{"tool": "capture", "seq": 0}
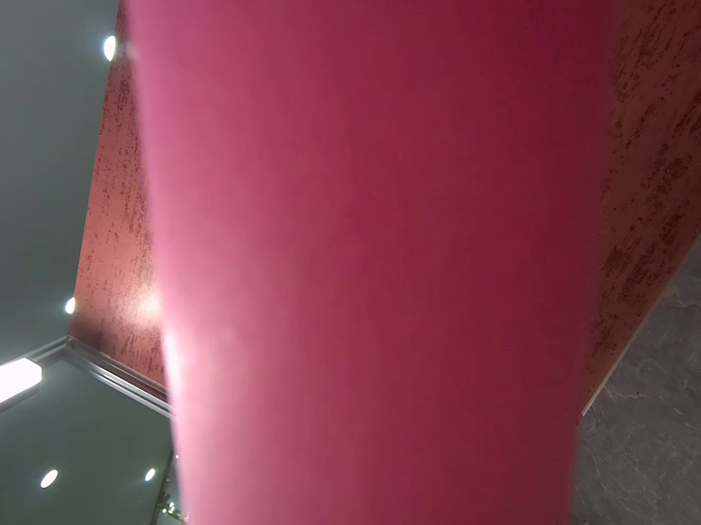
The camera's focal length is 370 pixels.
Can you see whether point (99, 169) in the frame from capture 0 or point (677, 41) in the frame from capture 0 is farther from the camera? point (99, 169) in the frame from capture 0
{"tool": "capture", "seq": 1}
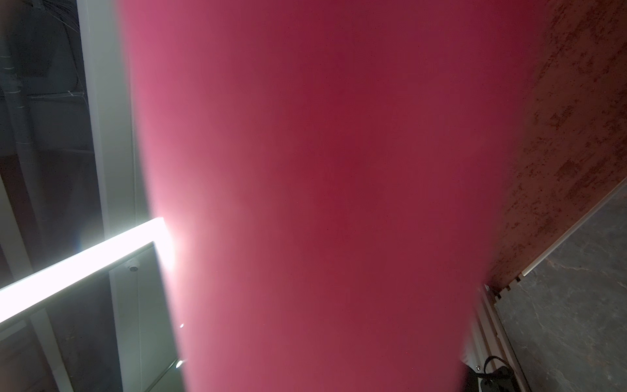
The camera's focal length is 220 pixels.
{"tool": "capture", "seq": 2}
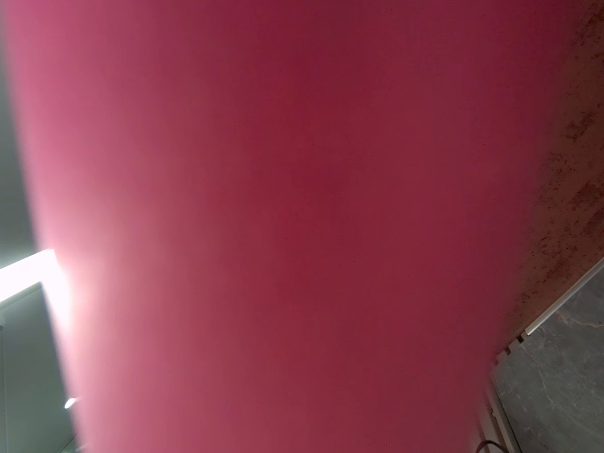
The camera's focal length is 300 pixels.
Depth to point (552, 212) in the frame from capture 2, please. approx. 563 mm
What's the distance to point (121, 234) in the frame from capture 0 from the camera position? approx. 745 mm
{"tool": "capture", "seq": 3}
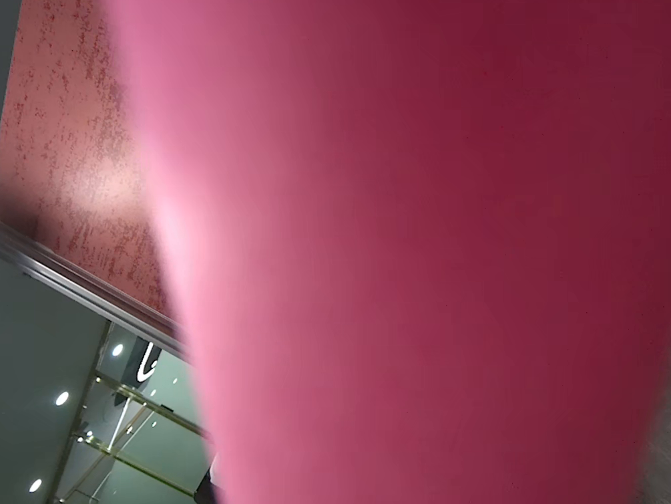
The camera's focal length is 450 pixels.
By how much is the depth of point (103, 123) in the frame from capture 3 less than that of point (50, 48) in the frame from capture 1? 836 mm
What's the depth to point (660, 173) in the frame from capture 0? approx. 521 mm
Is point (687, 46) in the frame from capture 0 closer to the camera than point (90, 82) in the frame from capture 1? yep
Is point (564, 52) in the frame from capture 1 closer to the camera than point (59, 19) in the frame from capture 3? yep
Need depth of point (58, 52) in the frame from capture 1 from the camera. approx. 1557 mm
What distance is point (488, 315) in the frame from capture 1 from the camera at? approx. 514 mm
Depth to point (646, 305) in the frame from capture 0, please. approx. 563 mm
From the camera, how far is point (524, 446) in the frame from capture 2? approx. 462 mm
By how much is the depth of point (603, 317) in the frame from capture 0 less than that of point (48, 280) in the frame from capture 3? 214 mm
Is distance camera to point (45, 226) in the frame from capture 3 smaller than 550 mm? nope
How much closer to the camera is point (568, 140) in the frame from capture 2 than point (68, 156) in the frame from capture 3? 212 mm
